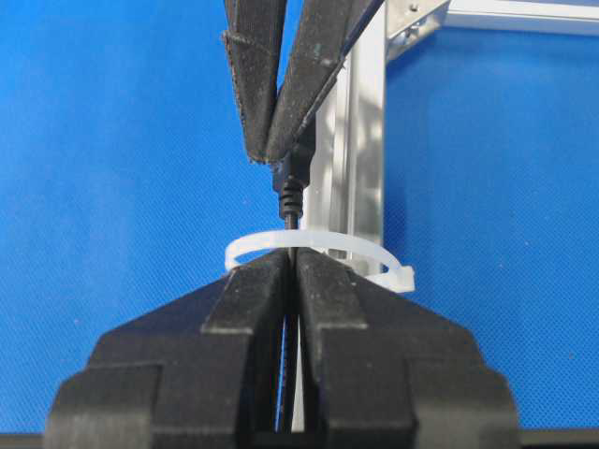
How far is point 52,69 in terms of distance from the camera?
27.6 centimetres

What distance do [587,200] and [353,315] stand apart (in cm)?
18.9

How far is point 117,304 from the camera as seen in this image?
230mm

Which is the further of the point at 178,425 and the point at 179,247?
the point at 179,247

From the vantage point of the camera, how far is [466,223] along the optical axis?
246mm

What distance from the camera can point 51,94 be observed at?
0.270m

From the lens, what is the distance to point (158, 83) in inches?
10.76

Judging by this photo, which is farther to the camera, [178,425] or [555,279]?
[555,279]

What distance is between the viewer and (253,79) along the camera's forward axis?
0.129 meters

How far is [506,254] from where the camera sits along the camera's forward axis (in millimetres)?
241

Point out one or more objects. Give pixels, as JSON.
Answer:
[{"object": "thin black wire", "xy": [292, 222]}]

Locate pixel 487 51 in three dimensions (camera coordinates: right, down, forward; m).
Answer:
(0.089, -0.085, 0.284)

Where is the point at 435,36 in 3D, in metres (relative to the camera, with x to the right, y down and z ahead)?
(0.066, -0.094, 0.288)

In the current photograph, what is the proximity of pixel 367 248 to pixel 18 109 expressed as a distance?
7.27 inches

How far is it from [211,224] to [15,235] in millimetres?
78

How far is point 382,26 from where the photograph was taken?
253 millimetres

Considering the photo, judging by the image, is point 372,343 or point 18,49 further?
point 18,49

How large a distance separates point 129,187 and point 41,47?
0.291 ft
